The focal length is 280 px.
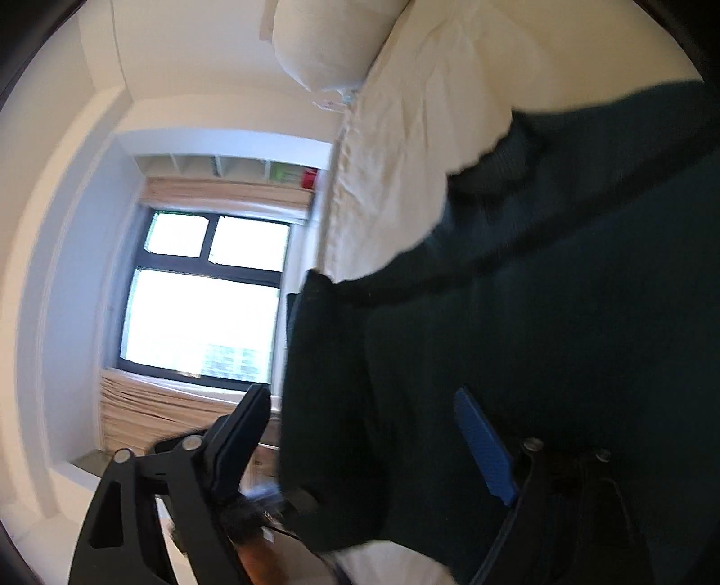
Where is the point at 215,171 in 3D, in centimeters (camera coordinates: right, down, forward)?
(-142.1, -136.9, 222.7)

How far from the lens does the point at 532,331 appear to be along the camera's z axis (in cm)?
12.3

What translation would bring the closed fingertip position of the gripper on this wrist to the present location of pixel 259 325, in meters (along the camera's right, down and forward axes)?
(-0.931, 0.112, 2.340)

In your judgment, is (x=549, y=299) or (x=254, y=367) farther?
(x=254, y=367)

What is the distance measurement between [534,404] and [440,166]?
0.251 metres

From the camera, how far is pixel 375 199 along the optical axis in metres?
0.468

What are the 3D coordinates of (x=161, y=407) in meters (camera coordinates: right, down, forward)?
(-1.638, 0.811, 1.754)

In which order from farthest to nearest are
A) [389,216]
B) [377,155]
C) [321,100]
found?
[321,100] → [377,155] → [389,216]

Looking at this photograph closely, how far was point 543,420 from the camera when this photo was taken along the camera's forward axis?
0.343ft

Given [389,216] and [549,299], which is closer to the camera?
[549,299]

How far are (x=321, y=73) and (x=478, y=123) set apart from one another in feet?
3.044

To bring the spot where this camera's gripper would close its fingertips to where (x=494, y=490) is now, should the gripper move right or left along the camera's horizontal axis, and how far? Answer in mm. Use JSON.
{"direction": "right", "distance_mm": 43}

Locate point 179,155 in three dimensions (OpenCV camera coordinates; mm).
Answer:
(-1728, -1487, 1928)

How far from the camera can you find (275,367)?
2366mm

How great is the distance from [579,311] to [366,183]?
531mm

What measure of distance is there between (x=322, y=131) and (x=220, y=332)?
1.965 m

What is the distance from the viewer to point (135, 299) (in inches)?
83.43

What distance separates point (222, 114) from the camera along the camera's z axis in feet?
5.222

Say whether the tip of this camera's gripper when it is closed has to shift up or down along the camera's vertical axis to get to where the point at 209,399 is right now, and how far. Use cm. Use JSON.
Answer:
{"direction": "down", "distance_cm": 68.6}

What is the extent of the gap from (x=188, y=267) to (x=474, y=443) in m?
2.899

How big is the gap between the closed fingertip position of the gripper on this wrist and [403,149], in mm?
377

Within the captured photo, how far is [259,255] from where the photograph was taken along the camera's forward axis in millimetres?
2583

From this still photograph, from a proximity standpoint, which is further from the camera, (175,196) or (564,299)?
(175,196)

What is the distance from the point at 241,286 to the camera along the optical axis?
248.4cm

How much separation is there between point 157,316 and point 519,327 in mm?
2913

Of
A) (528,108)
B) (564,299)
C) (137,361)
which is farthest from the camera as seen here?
(137,361)

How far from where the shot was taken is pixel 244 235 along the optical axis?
2561mm
